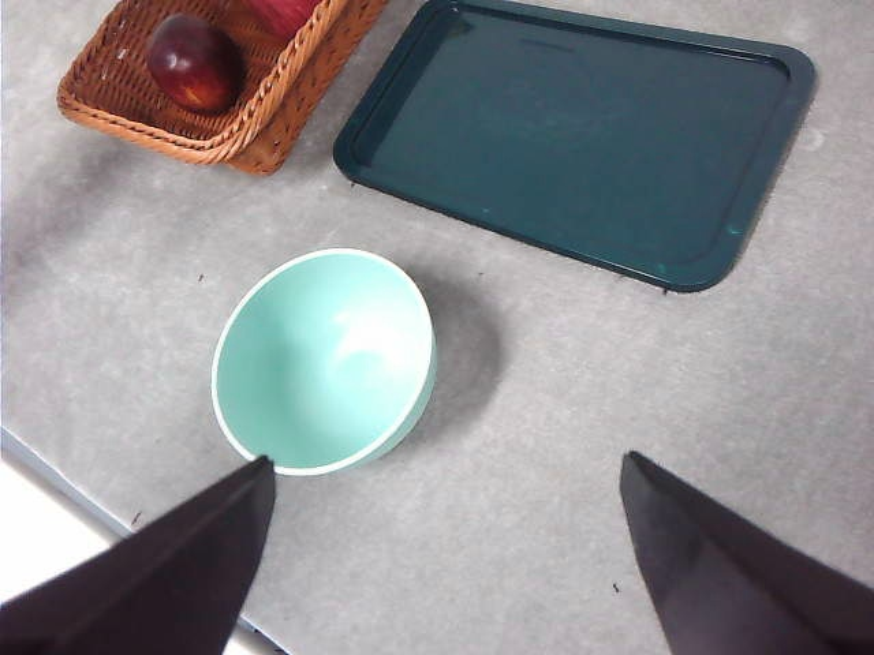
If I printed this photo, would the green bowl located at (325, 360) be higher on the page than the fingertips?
Yes.

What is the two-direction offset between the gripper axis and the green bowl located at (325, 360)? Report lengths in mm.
74 mm left; 82 mm down.

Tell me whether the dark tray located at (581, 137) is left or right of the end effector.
Right.

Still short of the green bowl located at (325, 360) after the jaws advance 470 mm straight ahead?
No.

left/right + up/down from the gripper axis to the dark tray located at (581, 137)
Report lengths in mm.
81 mm right; 43 mm up.

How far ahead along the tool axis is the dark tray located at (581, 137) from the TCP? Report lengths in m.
0.29 m.

